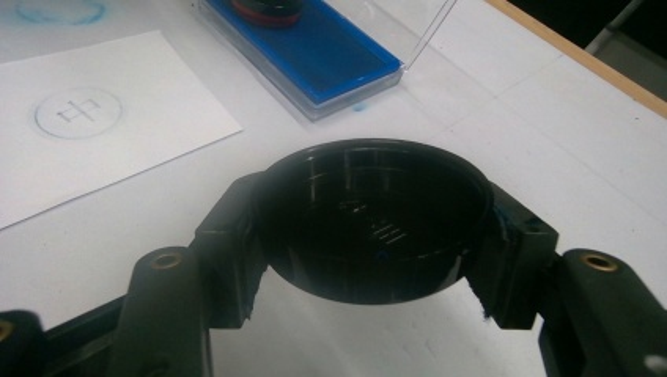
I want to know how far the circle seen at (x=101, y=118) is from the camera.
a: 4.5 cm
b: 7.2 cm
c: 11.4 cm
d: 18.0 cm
d
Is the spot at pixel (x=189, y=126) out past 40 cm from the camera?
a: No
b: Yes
a
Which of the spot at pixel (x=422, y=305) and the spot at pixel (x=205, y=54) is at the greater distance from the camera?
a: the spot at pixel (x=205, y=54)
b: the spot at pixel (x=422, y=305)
a
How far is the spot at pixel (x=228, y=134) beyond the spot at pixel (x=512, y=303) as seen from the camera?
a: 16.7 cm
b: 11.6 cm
b
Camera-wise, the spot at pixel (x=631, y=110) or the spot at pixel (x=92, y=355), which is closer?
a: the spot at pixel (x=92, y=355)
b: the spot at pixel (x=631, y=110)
a
